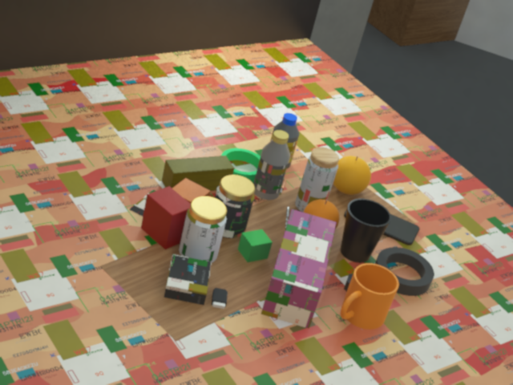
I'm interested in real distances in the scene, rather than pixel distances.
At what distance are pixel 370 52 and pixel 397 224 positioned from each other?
2.75 meters

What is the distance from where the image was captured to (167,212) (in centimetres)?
160.2

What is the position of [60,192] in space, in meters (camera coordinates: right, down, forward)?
(-0.367, 0.001, 1.710)

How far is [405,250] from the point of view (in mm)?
1756

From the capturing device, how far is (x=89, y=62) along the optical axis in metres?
2.13

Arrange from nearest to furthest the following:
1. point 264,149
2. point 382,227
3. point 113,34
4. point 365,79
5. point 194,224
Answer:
point 194,224
point 382,227
point 264,149
point 113,34
point 365,79

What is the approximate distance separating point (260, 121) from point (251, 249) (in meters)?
0.51

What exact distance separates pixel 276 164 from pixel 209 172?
0.13 meters

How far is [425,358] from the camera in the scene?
1557 mm

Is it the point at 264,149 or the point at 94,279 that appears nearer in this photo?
the point at 94,279

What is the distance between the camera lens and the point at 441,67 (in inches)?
177.66

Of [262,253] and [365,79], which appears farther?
[365,79]

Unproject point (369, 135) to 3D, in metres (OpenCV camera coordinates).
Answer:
(0.266, -0.134, 2.138)

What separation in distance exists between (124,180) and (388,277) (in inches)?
21.63

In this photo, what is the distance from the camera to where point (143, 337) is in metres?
1.46

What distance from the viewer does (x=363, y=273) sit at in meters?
1.61

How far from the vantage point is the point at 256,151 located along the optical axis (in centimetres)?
197.2

